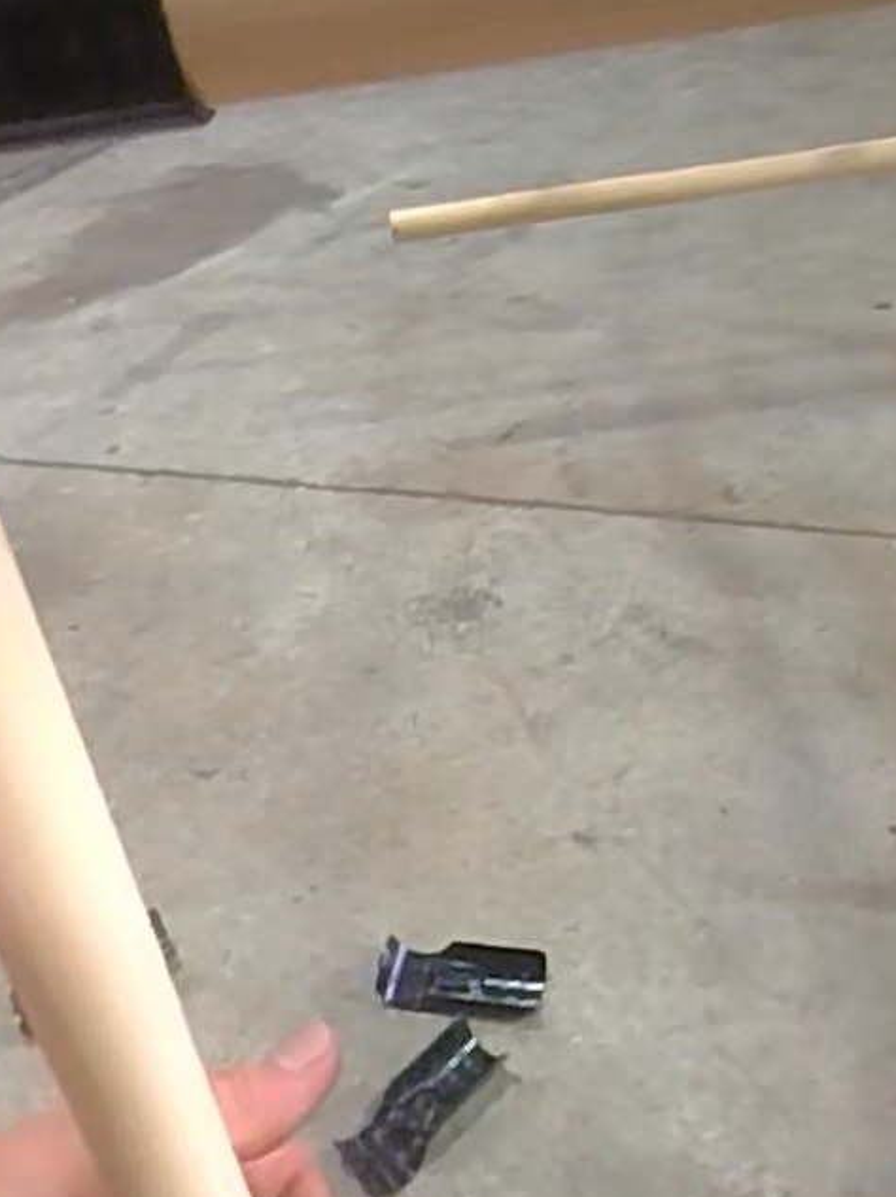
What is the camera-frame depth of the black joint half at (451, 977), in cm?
57.7
